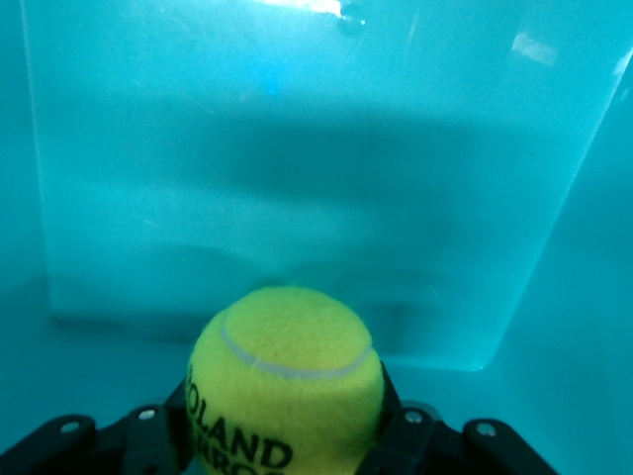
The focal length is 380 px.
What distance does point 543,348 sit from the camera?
0.578 ft

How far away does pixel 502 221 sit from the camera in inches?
6.74

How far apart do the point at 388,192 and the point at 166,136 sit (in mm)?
91

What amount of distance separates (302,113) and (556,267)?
0.133m

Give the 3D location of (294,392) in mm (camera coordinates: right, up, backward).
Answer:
(-7, -42, -105)

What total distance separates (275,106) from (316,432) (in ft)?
0.365

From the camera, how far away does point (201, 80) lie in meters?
0.137

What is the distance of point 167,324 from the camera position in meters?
0.179

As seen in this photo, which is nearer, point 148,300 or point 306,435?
point 306,435

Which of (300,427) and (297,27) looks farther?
(297,27)

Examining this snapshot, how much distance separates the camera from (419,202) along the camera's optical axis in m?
0.165

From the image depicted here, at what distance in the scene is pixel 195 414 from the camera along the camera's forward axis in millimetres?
109

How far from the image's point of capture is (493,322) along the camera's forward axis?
194mm

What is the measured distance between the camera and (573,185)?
0.544 ft

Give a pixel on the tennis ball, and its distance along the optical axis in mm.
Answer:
(287, 382), 107 mm

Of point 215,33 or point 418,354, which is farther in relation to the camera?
point 418,354

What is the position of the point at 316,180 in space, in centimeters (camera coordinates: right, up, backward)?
(-0.1, 2.4, -15.7)

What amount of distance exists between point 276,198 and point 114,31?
0.263 feet
